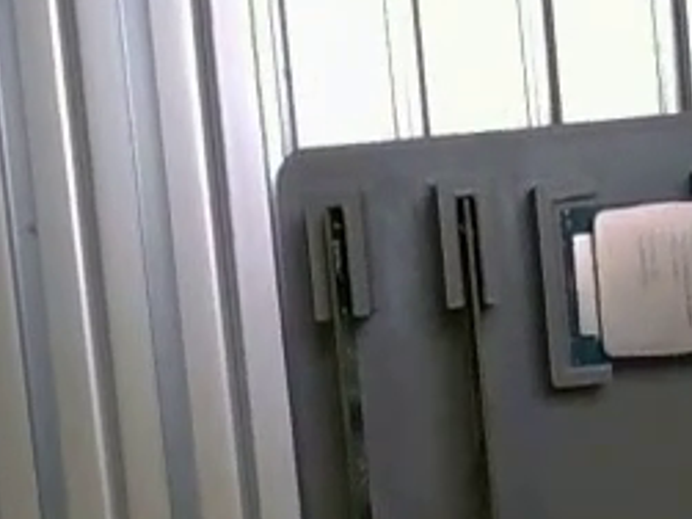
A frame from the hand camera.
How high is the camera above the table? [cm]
32.4cm.

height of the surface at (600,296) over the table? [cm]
1.7cm.

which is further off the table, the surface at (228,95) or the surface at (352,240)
The surface at (352,240).

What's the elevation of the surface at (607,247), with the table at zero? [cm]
1.8cm.

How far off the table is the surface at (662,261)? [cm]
1.7cm.

